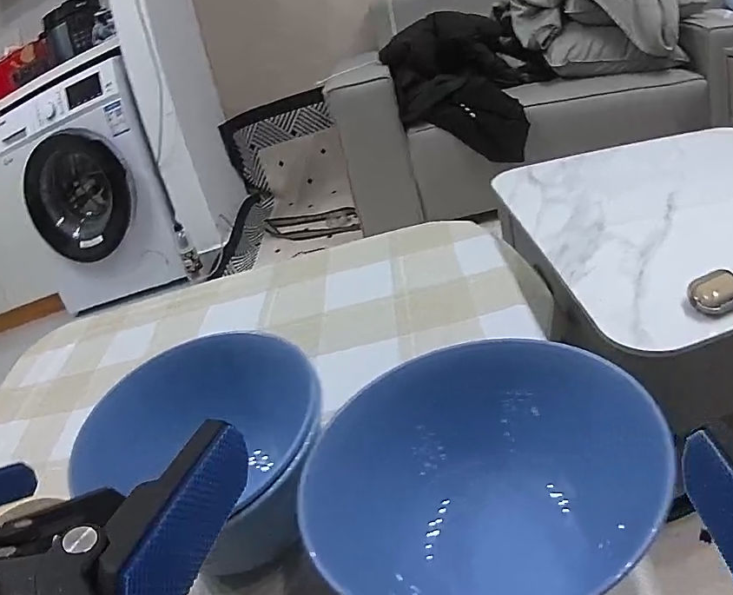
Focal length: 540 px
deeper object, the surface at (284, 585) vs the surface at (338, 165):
the surface at (338, 165)
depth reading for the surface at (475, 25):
1.53 m
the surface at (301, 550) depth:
0.33 m
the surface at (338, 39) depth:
2.11 m
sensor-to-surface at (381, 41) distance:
1.99 m
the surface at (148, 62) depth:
1.63 m
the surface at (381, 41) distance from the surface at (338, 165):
0.62 m
